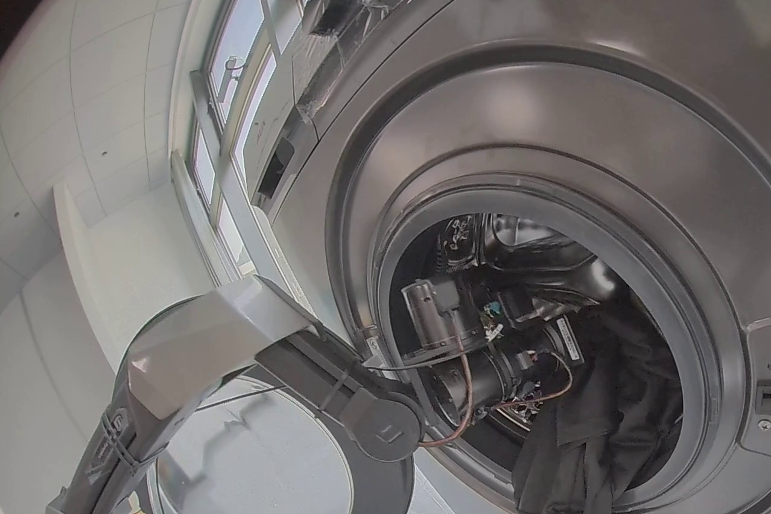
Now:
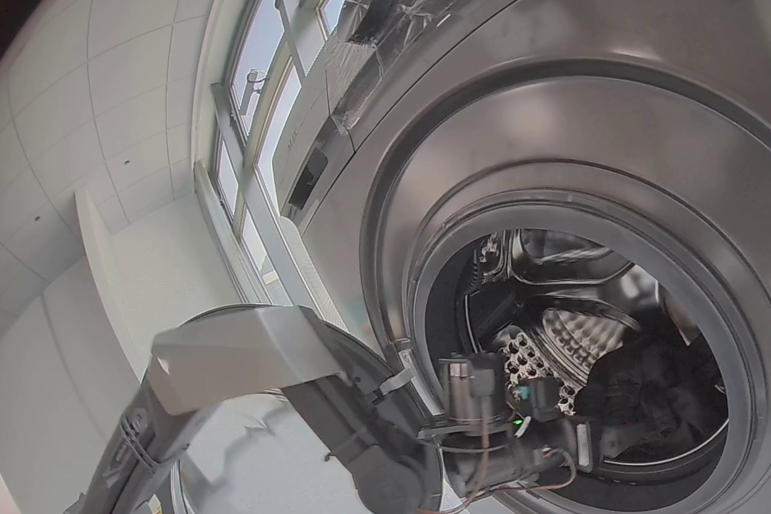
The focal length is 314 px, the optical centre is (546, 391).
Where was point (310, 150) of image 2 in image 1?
[277, 139]
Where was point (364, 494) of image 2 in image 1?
moved
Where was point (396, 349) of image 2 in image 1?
[364, 336]
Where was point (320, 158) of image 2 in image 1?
[286, 147]
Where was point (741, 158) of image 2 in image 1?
[687, 139]
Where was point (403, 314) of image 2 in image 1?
[370, 301]
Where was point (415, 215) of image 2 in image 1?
[377, 201]
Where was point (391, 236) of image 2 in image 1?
[356, 224]
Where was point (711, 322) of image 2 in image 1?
[662, 304]
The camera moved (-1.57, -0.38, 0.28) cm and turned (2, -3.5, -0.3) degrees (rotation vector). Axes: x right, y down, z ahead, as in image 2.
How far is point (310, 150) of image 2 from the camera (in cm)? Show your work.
In image 1: (277, 139)
Lens distortion: too large to triangulate
Depth ≈ 19.4 cm
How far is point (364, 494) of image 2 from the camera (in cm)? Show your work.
In image 1: it moved, so can't triangulate
Depth ≈ 22.0 cm
